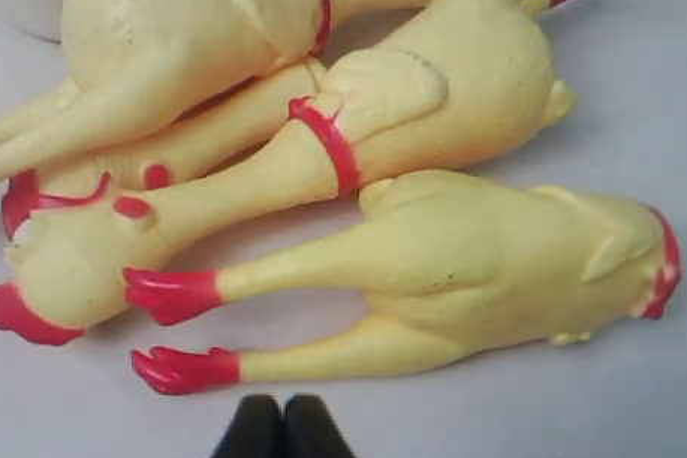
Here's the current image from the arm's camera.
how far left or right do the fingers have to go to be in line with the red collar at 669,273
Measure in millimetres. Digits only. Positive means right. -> 158
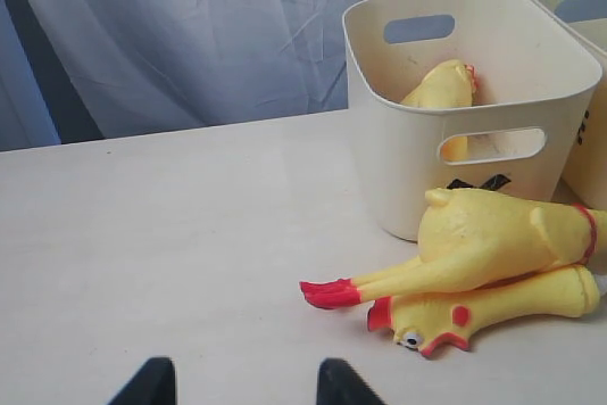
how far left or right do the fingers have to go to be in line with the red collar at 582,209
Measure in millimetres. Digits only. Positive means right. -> 261
